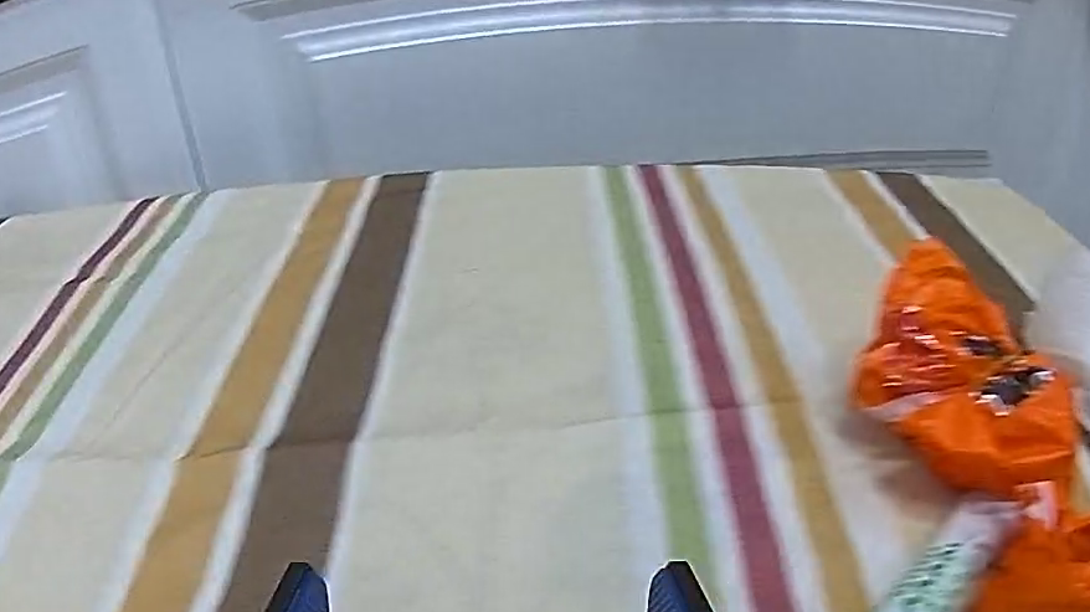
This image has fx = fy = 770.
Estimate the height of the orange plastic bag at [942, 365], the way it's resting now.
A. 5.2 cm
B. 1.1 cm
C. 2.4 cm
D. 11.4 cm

A

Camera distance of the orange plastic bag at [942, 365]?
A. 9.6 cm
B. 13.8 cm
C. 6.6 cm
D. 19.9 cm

D

